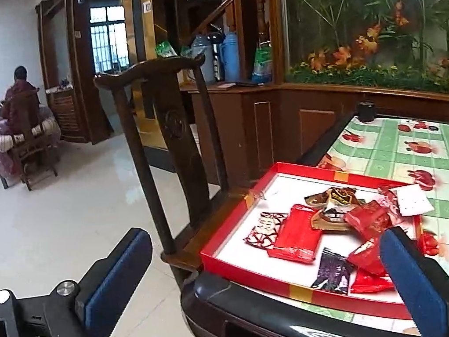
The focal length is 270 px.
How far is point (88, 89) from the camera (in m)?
3.019
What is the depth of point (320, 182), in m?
0.480
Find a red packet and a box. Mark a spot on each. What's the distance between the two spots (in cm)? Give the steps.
Red packet: pixel (296, 241), depth ~ 32.5 cm
Box: pixel (286, 184), depth ~ 48.0 cm
Offset in the image plane ~ 5.4 cm
Depth offset = 48.0 - 32.5 = 15.5 cm
Distance = sqrt(offset in the image plane**2 + depth offset**2) = sqrt(5.4**2 + 15.5**2) = 16.4 cm
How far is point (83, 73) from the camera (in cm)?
290.2
